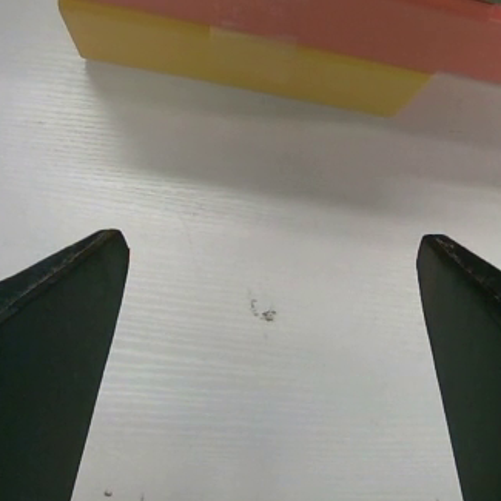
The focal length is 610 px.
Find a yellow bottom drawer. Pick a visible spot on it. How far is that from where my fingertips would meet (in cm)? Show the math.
Where the fingertips would meet: pixel (272, 245), depth ~ 14.9 cm
Yellow bottom drawer: pixel (124, 36), depth ~ 32.4 cm
Ahead = object depth - fingertip depth = 32.4 - 14.9 = 17.5 cm
Right of the fingertips ~ -8.6 cm
Down from the fingertips ~ -9.2 cm
Distance = sqrt(ahead**2 + right**2 + down**2) = sqrt(17.5**2 + (-8.6)**2 + (-9.2)**2) = 21.6 cm
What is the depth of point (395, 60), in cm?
30.7
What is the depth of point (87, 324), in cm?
12.2
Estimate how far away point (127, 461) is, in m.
0.32
